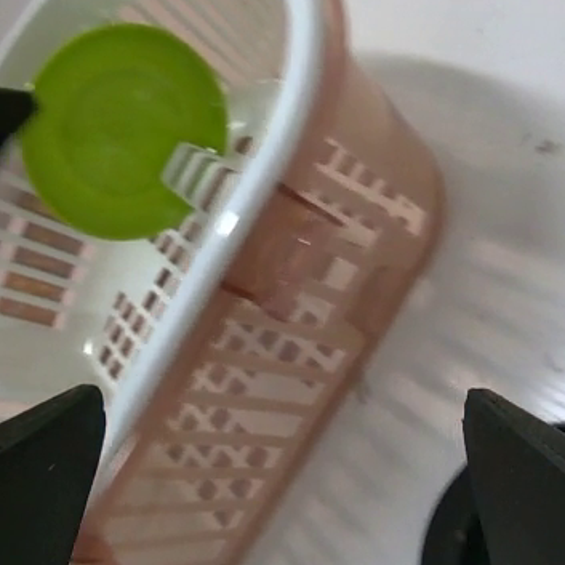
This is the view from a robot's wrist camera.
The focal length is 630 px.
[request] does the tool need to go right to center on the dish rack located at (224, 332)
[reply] nope
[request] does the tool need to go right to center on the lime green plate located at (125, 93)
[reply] nope
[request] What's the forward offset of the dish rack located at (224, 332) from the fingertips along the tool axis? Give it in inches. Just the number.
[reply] 3.3
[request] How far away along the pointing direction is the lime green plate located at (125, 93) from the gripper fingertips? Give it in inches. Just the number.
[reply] 12.2
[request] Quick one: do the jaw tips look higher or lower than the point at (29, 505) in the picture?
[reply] higher
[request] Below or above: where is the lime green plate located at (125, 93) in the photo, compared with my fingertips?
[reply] above
